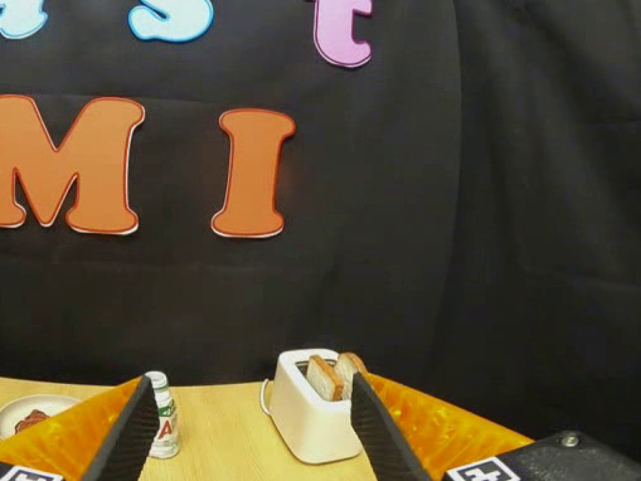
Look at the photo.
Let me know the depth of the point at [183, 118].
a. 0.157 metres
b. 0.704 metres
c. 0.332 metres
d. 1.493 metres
b. 0.704 metres
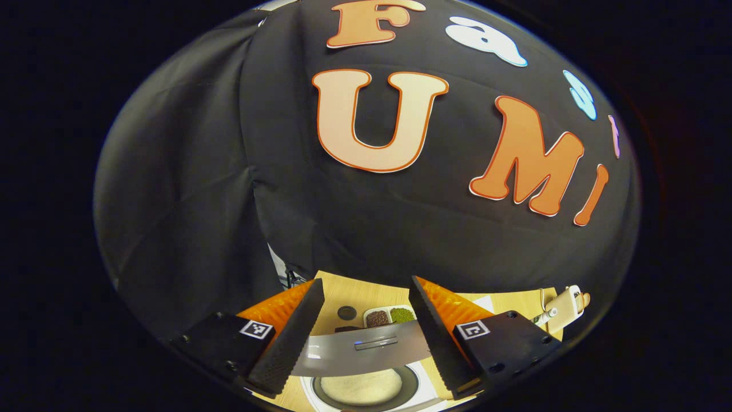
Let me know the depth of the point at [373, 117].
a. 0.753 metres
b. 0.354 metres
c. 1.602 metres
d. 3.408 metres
b. 0.354 metres
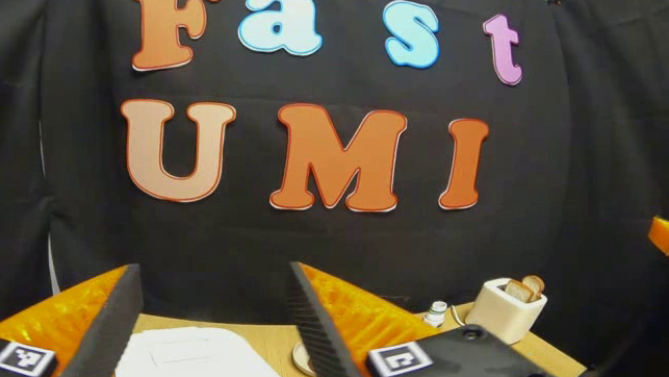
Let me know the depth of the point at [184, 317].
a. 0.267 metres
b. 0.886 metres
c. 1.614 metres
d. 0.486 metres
b. 0.886 metres
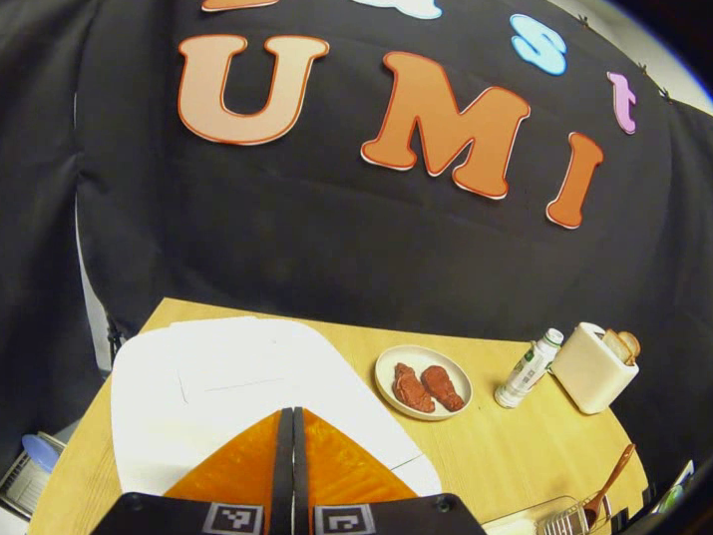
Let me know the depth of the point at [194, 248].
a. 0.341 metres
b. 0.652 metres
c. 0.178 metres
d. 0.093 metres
b. 0.652 metres
